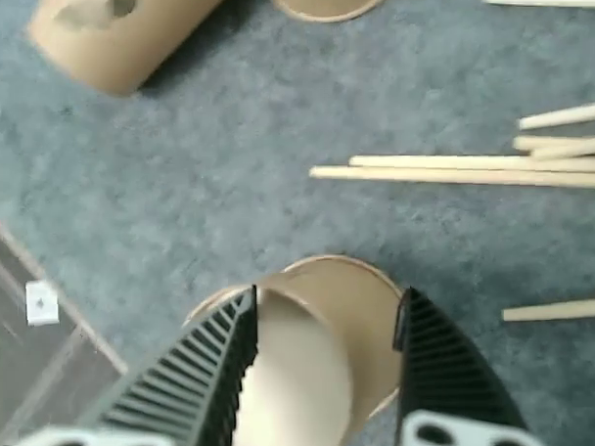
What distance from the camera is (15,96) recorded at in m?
0.254

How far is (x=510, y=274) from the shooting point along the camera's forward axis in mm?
180

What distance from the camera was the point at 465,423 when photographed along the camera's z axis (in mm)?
76

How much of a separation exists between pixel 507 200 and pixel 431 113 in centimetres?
4.5

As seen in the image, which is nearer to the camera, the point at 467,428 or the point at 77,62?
the point at 467,428

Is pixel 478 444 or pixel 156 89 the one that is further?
pixel 156 89

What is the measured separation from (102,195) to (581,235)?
0.228m

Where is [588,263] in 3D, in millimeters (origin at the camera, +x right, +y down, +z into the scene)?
(111, 16, 173)

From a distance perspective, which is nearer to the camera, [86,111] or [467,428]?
[467,428]

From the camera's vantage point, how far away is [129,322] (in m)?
0.248

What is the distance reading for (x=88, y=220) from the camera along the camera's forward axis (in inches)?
9.78

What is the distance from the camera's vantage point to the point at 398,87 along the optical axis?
0.183 meters

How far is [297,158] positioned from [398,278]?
0.227 feet

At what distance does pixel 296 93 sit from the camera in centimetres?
19.8

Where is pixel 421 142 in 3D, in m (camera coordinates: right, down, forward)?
(0.051, -0.033, 0.183)

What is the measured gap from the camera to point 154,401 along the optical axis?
3.30 inches

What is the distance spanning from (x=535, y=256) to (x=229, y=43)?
0.527 ft
